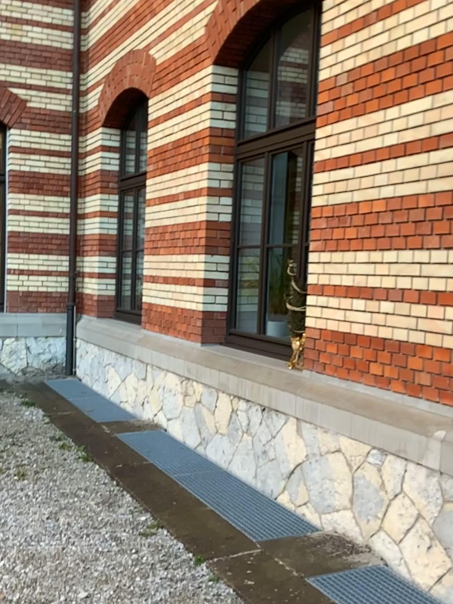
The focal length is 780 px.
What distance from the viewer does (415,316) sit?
13.5 feet

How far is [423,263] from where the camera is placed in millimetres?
4083

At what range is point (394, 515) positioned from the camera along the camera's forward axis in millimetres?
4127

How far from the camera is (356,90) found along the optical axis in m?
4.66

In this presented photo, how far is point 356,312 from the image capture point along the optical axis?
184 inches

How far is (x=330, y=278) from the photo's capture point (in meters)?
4.95

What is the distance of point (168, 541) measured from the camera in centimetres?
440

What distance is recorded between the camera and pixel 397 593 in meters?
3.75

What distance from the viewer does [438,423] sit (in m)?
3.91

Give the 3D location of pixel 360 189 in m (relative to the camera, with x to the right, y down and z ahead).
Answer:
(0.78, -0.65, 4.62)
